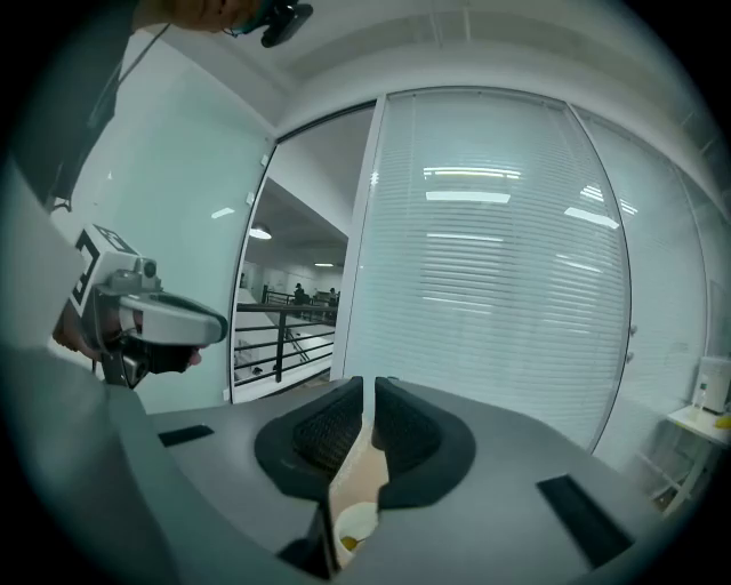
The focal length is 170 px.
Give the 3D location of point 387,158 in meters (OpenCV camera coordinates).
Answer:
(0.093, -0.578, 0.637)

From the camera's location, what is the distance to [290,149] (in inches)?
51.31

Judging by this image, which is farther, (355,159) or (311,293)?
(311,293)

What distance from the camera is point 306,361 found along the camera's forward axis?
2181 mm

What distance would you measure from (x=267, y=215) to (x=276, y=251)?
2.225ft

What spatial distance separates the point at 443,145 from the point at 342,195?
189.8 centimetres

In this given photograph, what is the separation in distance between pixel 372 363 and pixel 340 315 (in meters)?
0.205

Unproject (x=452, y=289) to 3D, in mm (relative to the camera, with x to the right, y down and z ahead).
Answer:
(267, -5, 500)

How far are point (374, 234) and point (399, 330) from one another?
0.355 metres

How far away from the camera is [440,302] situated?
511 mm

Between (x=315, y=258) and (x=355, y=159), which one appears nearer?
(x=355, y=159)

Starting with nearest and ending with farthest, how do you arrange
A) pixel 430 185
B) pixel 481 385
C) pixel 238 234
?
pixel 481 385 → pixel 430 185 → pixel 238 234

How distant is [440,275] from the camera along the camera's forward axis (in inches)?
20.45

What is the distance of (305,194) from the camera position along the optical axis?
1644 mm

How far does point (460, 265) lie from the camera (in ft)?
1.630

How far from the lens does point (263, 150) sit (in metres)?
0.958

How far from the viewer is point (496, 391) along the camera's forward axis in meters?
0.405

